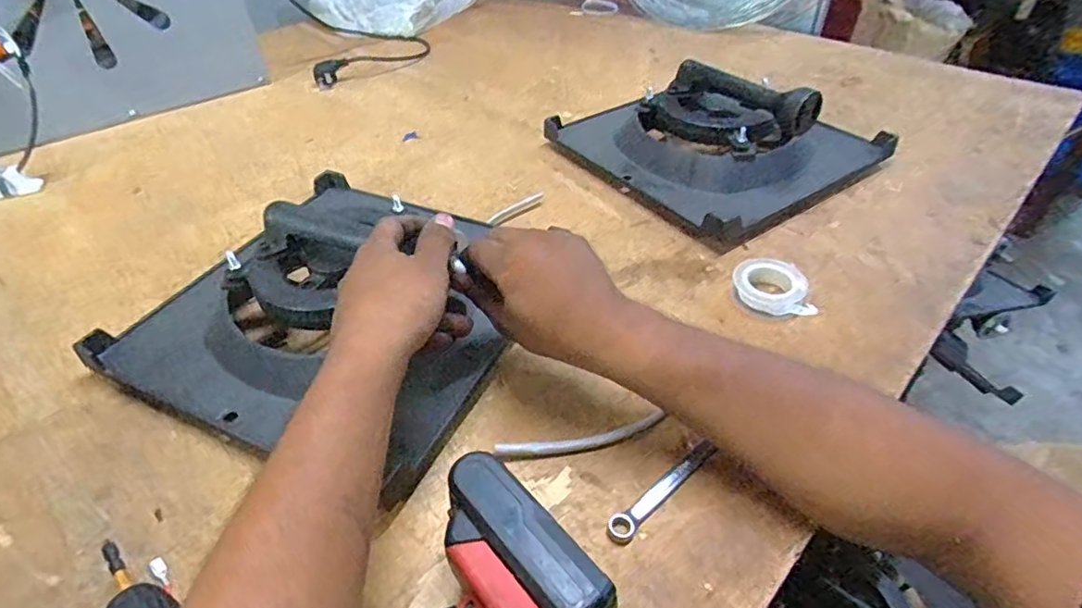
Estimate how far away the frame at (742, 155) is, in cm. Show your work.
Edges: (545, 120), (896, 144)
True size ~ 41.2 cm
Apparent size = sqrt((896 - 545)**2 + (144 - 120)**2) = 352 px
Focal length ~ 580 px
Distance from the camera = focal length * true size / apparent size = 580 * 41.2 / 352 = 67.9 cm
